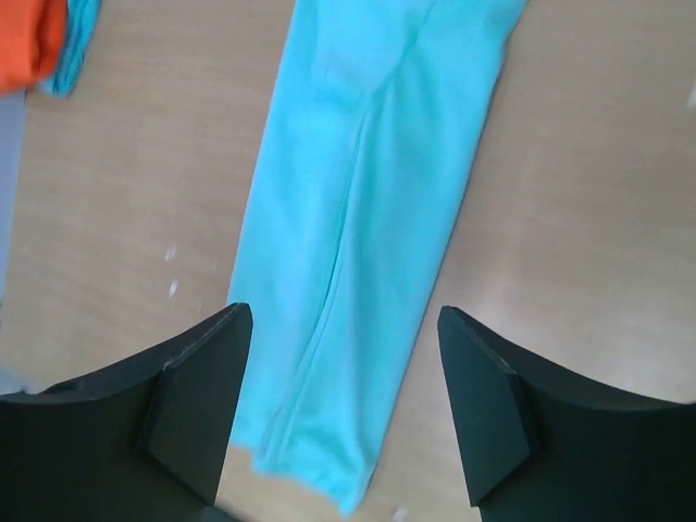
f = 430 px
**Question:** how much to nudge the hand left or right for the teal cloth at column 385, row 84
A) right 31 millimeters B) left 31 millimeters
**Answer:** A

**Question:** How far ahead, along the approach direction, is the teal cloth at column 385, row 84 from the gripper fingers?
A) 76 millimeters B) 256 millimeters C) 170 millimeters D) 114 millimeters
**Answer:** B

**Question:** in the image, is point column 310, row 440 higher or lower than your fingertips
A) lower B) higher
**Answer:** A

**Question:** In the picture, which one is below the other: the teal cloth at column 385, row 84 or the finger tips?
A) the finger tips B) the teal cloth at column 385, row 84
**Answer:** A

